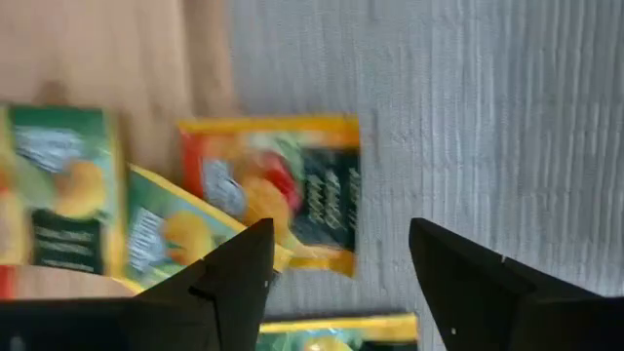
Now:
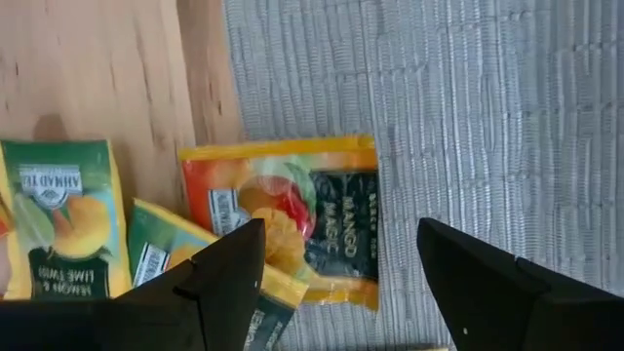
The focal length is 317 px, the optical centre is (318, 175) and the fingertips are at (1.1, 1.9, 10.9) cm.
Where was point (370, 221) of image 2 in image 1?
[352, 196]
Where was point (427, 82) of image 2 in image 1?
[410, 71]
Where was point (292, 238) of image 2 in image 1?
[279, 208]
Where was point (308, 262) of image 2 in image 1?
[294, 232]
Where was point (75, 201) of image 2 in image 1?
[76, 166]
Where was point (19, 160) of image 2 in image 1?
[23, 125]
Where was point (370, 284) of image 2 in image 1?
[348, 254]
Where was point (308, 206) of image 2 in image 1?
[296, 179]
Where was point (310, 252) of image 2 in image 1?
[296, 223]
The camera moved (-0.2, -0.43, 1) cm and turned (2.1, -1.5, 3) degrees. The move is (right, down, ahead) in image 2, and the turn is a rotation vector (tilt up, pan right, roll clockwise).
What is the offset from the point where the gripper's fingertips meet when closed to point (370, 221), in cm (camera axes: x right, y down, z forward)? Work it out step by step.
Same point in image 1: (352, 196)
Lens distortion: small
Without the rotation = (352, 196) rotated by (-2.1, 1.5, -3) degrees = (362, 206)
Shift in y = 206 − 221 = -15 px
Pixels from centre = 206 − 175 = 31 px
Depth = (focal length × move down − pixels from centre × move ahead) ÷ shift = (317 × (-0.43) − 31 × 1) ÷ (-15) = (-136.31 − 31) ÷ (-15) = -167.31 ÷ (-15) = 11.2 cm
Right of the camera = (x − centre x) × depth ÷ focal length = (370 − 318) × 11.2 ÷ 317 = 1.8 cm
Down from the camera = (y − centre y) × depth ÷ focal length = (221 − 175) × 11.2 ÷ 317 = 1.6 cm
From the fingertips = (right, down, depth) − fingertips = (1.8, 1.6, 11.2) − (1.1, 1.9, 10.9) = (0.7, -0.3, 0.3) cm
Between the fingers? yes
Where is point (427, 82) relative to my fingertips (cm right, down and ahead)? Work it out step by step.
Same point in image 1: (410, 71)
Lens distortion: small
Without the rotation = (410, 71) rotated by (-2.1, 1.5, -3) degrees = (413, 78)
Shift in x = 413 − 427 = -14 px
Pixels from centre = 413 − 318 = 95 px
Depth = (focal length × move right − pixels from centre × move ahead) ÷ shift = (317 × (-0.2) − 95 × 1) ÷ (-14) = (-63.4 − 95) ÷ (-14) = -158.4 ÷ (-14) = 11.3 cm
Right of the camera = (x − centre x) × depth ÷ focal length = (427 − 318) × 11.3 ÷ 317 = 3.9 cm
Down from the camera = (y − centre y) × depth ÷ focal length = (82 − 175) × 11.3 ÷ 317 = -3.3 cm
From the fingertips = (right, down, depth) − fingertips = (3.9, -3.3, 11.3) − (1.1, 1.9, 10.9) = (2.8, -5.2, 0.4) cm
Between the fingers? no
